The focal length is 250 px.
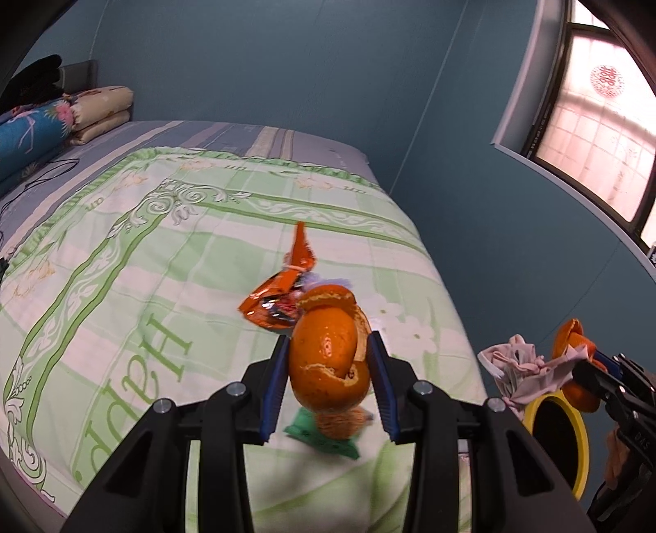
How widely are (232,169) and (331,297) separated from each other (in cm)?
65.3

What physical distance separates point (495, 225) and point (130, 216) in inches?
42.03

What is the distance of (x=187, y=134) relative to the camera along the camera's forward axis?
963 millimetres

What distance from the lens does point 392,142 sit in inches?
58.05

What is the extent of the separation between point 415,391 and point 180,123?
1733 millimetres

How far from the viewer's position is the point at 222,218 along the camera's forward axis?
44.8 centimetres

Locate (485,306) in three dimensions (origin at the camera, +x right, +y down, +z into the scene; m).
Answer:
(0.550, 0.095, 0.758)

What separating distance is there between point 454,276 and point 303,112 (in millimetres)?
1296

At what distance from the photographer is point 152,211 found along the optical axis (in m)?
0.41

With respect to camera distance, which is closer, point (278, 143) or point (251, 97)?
point (278, 143)

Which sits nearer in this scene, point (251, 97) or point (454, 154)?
point (454, 154)

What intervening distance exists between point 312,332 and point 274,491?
0.18 metres

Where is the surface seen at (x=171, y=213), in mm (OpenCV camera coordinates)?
(-311, -130, 419)

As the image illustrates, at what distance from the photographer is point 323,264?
1.397ft

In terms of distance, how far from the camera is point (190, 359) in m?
0.24

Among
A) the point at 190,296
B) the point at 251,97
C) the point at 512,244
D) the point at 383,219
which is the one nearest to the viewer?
the point at 190,296

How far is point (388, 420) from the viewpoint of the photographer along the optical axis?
0.225ft

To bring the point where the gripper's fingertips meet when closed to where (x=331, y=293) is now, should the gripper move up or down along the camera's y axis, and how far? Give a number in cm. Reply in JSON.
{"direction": "up", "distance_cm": 2.8}

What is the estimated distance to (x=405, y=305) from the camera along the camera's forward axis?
15.34 inches

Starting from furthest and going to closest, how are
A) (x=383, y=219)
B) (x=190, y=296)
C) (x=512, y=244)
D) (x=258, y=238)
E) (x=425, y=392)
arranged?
(x=512, y=244), (x=383, y=219), (x=258, y=238), (x=190, y=296), (x=425, y=392)

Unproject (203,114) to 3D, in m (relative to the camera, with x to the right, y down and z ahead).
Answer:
(-0.822, -1.086, 1.249)

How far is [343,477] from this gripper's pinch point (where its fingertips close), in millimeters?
167

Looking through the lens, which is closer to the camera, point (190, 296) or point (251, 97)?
point (190, 296)

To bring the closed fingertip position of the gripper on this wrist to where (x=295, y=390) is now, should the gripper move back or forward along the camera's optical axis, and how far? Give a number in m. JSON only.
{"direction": "back", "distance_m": 0.032}

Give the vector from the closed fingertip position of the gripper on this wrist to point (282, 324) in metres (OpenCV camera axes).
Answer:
(-0.054, 0.020, 0.165)

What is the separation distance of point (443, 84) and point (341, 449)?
1762 mm

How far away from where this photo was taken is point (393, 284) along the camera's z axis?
1.378 feet
